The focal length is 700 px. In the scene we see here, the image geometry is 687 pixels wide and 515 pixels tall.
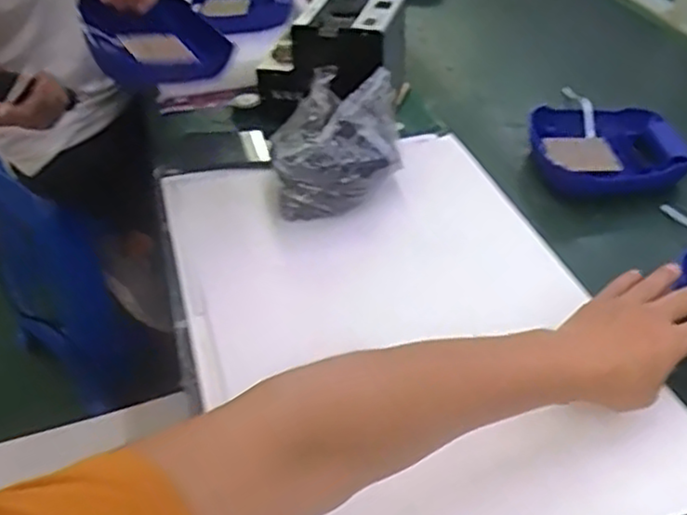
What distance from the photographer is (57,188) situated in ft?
4.444

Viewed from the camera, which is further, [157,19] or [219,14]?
[219,14]

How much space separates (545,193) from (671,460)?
0.434 metres

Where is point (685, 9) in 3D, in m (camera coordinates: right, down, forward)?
(0.572, -0.415, 1.208)

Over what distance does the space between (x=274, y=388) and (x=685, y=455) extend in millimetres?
353

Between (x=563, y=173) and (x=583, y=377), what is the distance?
411mm

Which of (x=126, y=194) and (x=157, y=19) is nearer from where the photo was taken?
(x=157, y=19)

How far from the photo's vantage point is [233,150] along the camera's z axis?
100.3 centimetres

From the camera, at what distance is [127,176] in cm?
130.9

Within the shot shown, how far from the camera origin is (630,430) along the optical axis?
580 millimetres

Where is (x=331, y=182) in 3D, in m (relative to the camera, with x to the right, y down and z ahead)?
(-0.014, -0.085, 0.800)

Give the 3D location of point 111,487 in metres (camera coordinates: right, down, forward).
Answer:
(-0.105, 0.104, 0.314)

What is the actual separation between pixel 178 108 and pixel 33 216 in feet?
1.978

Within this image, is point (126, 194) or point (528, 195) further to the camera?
point (126, 194)

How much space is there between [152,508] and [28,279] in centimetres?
154.3

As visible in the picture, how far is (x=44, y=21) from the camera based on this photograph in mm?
1054

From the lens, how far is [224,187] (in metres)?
0.861

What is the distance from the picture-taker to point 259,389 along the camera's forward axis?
408 millimetres

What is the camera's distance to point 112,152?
1243 millimetres

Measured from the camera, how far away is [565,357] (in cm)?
52.4

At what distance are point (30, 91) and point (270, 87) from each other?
31.3cm

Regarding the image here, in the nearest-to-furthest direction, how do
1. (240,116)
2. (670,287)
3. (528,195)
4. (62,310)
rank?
(670,287) < (528,195) < (240,116) < (62,310)

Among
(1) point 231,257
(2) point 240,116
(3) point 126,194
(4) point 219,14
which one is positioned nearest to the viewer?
(1) point 231,257
